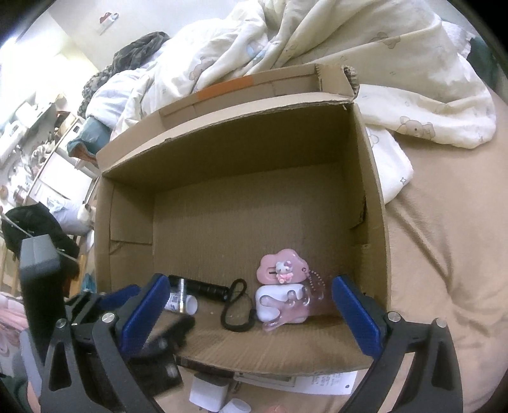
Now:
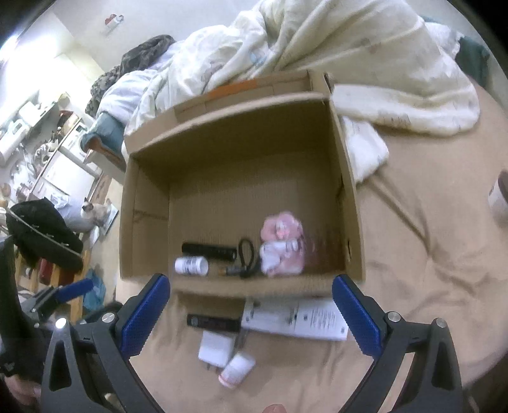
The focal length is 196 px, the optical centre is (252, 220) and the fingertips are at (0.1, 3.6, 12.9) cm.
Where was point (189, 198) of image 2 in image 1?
[175, 221]
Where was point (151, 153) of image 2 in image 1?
[128, 169]
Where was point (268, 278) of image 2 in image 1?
[266, 334]
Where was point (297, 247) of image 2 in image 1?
[302, 295]
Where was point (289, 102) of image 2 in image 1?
[296, 105]
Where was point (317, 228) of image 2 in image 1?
[326, 270]
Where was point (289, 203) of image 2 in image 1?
[293, 234]
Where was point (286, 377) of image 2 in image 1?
out of view
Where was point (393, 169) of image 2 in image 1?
[417, 190]
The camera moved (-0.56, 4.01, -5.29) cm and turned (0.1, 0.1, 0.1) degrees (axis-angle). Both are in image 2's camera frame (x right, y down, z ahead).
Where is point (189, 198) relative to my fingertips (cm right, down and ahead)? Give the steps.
In image 1: (175, 221)
Lens distortion: too large to triangulate
Depth by eye ≈ 31.8 cm
Right of the camera ≈ -10.7 cm
Down from the camera ≈ -3.7 cm
From the fingertips = (right, down, depth) − fingertips = (-10.7, -3.7, 31.8) − (0.1, 3.6, 12.9) = (-10.8, -7.3, 18.9) cm
Between the fingers? no
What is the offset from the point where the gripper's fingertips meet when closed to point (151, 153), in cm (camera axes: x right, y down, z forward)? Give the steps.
In image 1: (128, 169)
Lens distortion: too large to triangulate
Depth by eye ≈ 24.8 cm
Right of the camera ≈ -14.8 cm
Down from the camera ≈ -9.8 cm
From the fingertips = (right, down, depth) − fingertips = (-14.8, -9.8, 24.8) − (0.1, 3.6, 12.9) = (-14.9, -13.4, 11.9) cm
Between the fingers? no
